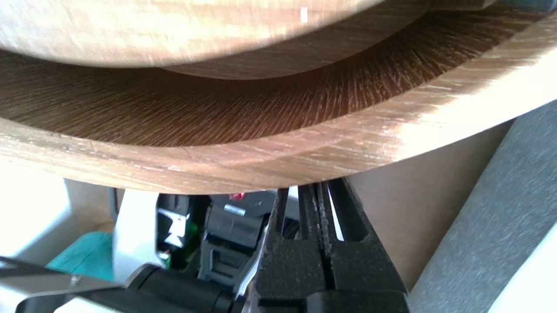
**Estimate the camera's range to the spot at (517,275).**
about 40.7 centimeters

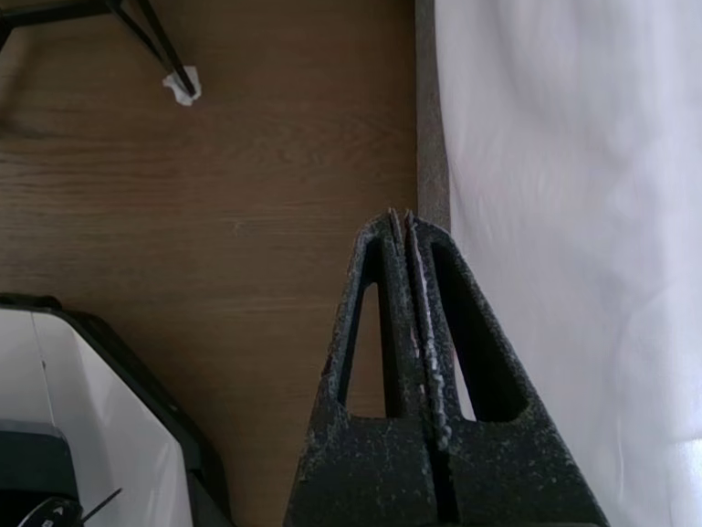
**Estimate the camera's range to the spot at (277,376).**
about 76.1 centimeters

